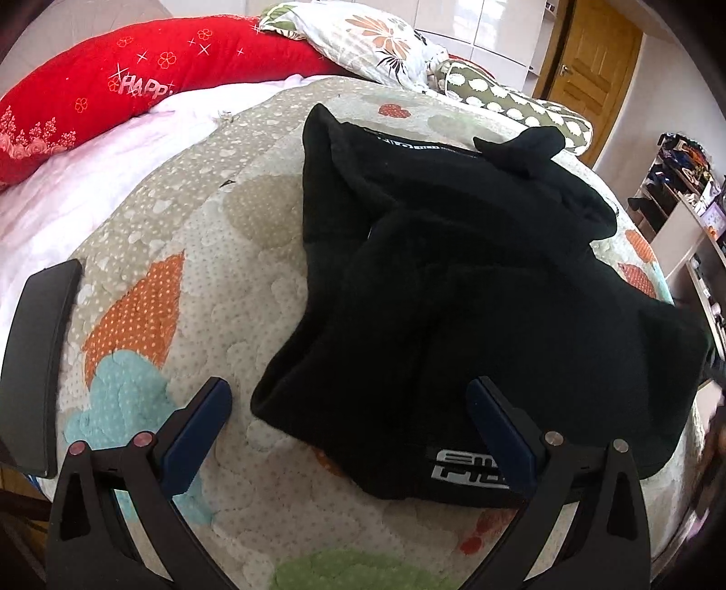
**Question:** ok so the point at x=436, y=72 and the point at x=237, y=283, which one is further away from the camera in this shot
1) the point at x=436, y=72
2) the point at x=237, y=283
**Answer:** 1)

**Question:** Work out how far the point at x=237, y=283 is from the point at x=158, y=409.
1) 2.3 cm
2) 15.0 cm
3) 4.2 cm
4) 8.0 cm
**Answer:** 4)

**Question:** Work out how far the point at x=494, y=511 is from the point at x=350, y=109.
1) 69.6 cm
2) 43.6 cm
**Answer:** 2)

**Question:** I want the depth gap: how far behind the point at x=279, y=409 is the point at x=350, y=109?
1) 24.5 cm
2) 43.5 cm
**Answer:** 1)

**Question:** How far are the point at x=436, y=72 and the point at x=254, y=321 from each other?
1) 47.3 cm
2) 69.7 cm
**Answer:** 2)

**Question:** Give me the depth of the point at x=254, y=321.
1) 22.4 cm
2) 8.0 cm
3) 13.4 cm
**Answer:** 3)

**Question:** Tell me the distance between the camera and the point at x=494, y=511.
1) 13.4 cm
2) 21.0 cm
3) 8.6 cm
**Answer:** 3)

